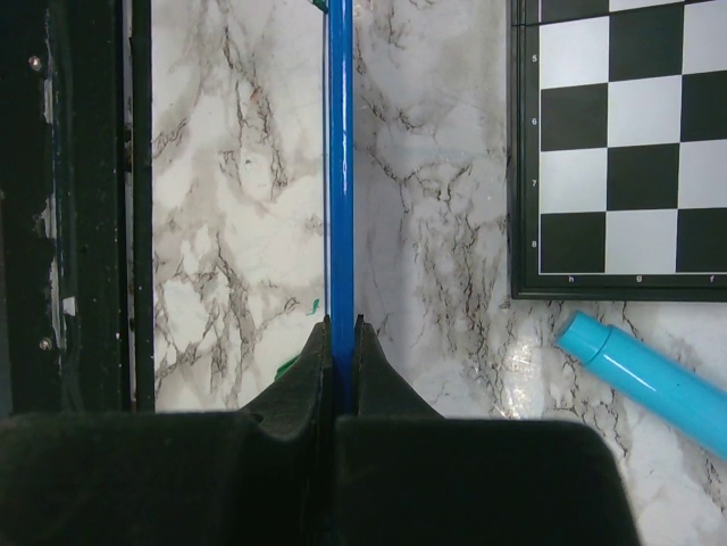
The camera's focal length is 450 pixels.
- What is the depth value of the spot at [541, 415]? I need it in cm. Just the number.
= 29.1
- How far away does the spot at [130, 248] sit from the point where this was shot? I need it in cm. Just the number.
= 37.6
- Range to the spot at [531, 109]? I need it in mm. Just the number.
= 258
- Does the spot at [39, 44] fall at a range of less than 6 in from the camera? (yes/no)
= No.
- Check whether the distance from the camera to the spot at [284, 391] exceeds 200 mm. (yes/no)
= No.
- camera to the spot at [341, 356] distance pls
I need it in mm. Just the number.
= 113
